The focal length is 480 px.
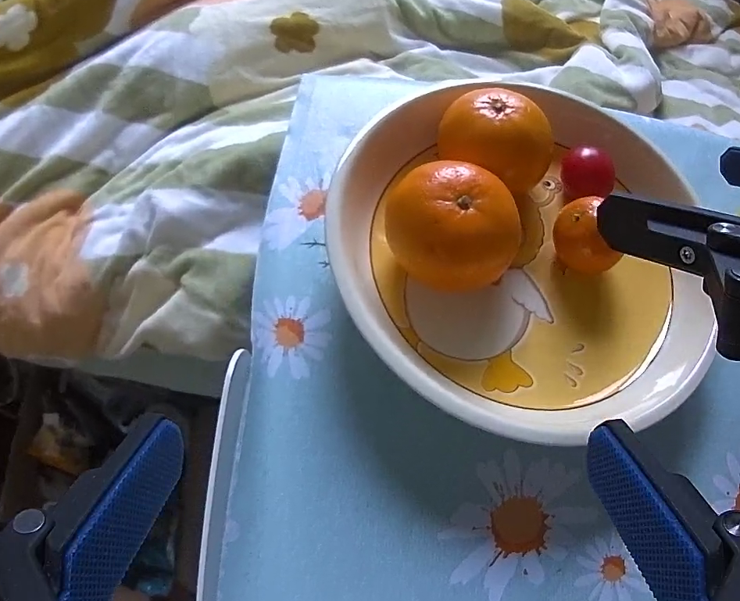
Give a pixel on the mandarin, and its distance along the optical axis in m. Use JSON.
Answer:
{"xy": [579, 247], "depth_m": 0.205}

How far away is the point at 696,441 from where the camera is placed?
0.192 meters

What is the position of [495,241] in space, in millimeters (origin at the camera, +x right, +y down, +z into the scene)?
(50, -23, 187)

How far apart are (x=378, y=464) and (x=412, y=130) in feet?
0.548

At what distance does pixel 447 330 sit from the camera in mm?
211

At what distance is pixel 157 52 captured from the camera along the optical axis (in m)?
0.514

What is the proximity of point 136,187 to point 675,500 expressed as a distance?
0.541m

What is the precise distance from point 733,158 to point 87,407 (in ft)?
2.609

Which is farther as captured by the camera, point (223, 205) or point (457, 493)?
point (223, 205)

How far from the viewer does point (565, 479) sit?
18.7 cm

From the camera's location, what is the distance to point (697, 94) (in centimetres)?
60.6

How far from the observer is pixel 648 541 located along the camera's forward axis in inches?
2.94

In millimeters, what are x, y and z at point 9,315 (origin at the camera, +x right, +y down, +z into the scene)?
(-410, 21, 436)

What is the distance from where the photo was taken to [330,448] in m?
0.193

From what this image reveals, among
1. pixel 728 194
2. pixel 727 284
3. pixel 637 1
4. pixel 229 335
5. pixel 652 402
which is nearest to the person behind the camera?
pixel 727 284

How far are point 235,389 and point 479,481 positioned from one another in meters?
0.105

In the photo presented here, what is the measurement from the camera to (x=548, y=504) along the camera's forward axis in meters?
0.183

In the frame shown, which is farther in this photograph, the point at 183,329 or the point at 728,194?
the point at 183,329
